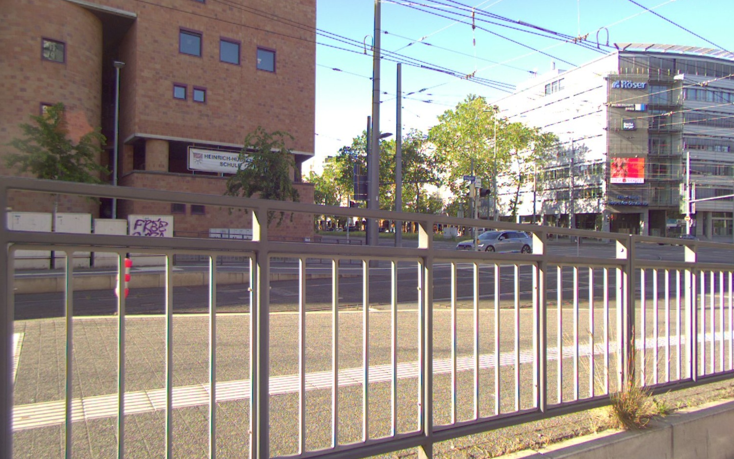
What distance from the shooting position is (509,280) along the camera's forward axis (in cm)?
1272

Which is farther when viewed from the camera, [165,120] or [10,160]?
[165,120]

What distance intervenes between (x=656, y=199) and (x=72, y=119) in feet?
230

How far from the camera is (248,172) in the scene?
26141 millimetres

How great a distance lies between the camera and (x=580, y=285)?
11.9 meters

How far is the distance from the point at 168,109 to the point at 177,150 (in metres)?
5.75

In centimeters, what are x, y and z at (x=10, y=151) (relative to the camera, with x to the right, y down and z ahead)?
(-1510, -317, 1947)

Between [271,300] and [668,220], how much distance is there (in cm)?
7665

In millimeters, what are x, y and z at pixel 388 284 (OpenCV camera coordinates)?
(499, 1235, 11527)

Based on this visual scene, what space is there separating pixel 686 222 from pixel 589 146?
17.3 m

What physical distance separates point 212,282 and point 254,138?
51.4ft

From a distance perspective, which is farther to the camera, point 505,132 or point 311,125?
point 505,132

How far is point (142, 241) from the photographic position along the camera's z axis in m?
12.9

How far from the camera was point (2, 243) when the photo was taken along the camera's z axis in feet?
36.1

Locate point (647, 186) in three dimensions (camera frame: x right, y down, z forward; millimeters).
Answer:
(38445, -5719, 69708)

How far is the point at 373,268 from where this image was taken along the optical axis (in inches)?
590

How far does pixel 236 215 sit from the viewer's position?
30.9 m

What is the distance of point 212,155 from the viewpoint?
2996 cm

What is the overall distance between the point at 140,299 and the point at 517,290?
7.72 m

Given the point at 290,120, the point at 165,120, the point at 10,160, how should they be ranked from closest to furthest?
the point at 10,160 < the point at 165,120 < the point at 290,120

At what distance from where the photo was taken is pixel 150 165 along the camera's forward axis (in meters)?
27.8

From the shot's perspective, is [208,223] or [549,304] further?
[208,223]

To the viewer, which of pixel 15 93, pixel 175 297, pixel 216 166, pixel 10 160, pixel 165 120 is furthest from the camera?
pixel 216 166
